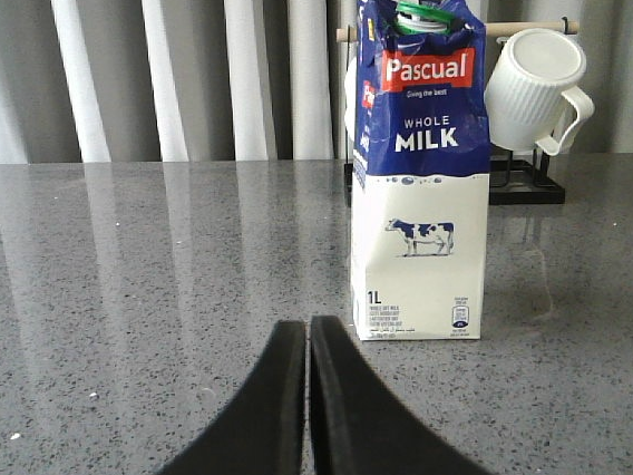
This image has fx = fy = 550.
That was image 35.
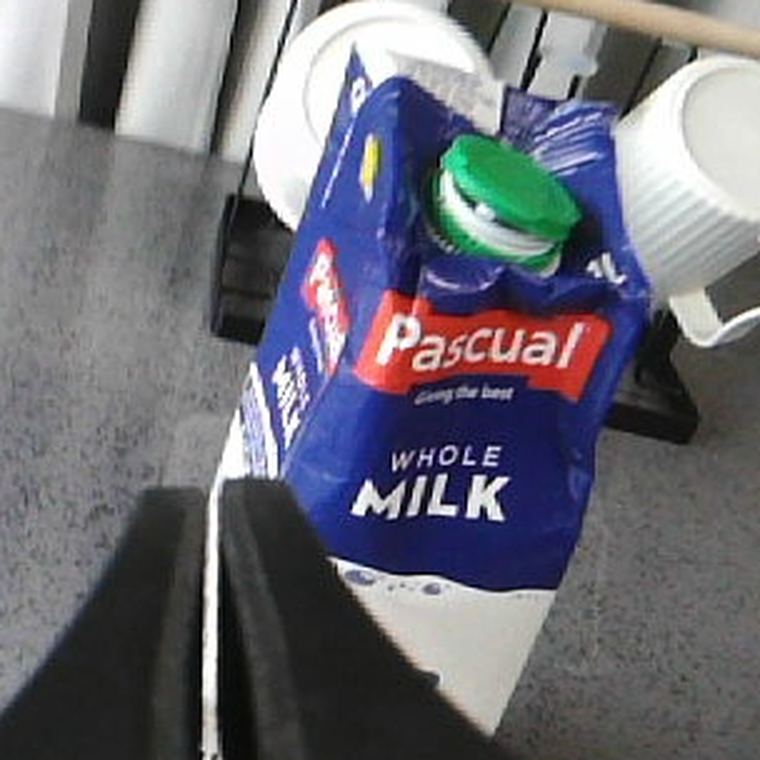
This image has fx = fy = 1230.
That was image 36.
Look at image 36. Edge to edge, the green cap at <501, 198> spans 2.9 centimeters.
